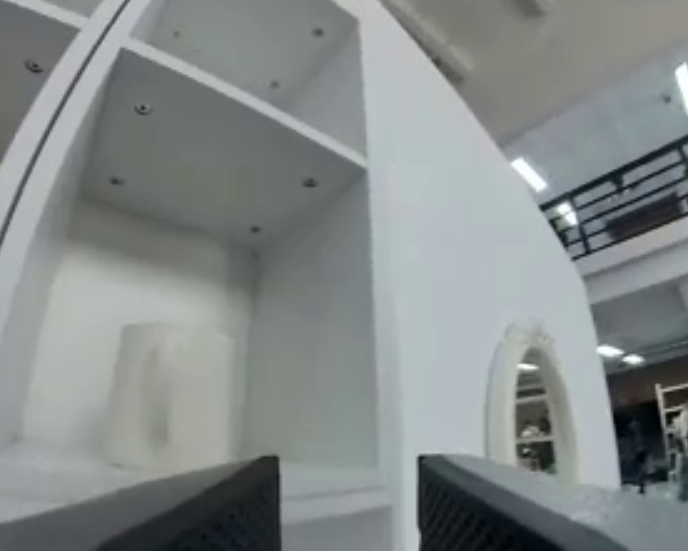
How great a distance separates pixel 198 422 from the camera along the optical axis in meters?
0.217

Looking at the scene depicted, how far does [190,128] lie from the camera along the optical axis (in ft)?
1.052

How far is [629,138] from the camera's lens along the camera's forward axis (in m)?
4.711

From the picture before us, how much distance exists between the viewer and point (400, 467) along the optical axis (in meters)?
0.285

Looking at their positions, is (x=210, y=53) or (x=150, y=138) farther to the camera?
(x=210, y=53)

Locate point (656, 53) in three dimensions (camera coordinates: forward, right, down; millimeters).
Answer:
(3365, 3740, -2671)

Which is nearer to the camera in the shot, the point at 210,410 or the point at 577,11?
the point at 210,410

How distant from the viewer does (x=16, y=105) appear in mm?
262

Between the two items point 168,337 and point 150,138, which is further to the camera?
point 150,138

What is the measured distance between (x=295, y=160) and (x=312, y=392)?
0.233 meters

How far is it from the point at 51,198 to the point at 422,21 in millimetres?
5570

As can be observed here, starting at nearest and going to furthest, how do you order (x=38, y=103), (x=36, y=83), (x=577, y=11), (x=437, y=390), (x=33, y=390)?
(x=38, y=103) → (x=36, y=83) → (x=33, y=390) → (x=437, y=390) → (x=577, y=11)

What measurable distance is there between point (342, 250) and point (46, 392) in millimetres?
343

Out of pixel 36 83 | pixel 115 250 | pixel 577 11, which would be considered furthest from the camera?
pixel 577 11

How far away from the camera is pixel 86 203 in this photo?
39.5 centimetres

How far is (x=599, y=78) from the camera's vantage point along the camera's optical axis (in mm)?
3890

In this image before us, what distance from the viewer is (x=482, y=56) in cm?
492.3

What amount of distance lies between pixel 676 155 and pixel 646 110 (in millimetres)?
1701

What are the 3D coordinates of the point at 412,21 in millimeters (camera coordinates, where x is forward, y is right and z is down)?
(4433, 915, -3391)

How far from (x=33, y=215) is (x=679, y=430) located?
8.135m

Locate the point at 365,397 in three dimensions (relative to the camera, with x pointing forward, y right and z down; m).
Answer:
(0.302, 0.018, 0.101)

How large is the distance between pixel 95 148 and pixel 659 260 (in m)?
4.000

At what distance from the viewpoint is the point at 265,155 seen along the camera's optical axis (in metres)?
0.361
